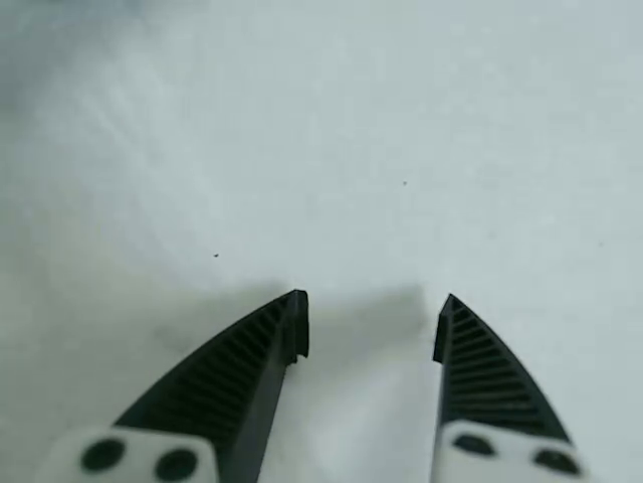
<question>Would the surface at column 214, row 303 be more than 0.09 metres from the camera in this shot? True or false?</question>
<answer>true</answer>
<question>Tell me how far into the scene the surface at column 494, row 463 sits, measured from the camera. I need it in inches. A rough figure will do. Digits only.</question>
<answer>3</answer>
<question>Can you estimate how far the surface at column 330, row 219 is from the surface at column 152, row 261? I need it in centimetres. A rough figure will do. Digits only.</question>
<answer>5</answer>
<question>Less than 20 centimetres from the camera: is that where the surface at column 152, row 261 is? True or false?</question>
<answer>true</answer>
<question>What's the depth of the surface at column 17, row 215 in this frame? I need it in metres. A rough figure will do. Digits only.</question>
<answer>0.13</answer>
